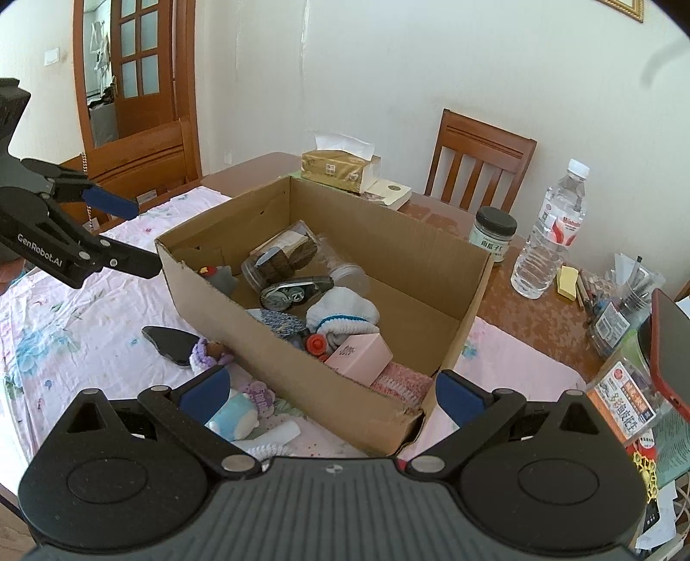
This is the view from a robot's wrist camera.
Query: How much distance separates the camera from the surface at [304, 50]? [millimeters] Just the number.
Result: 1227
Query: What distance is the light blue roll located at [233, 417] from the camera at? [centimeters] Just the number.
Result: 22.9
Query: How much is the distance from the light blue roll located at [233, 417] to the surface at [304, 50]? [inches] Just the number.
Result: 64.3
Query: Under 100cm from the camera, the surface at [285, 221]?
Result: yes
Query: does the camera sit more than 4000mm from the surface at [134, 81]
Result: no
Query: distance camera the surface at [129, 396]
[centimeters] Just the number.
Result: 26.6
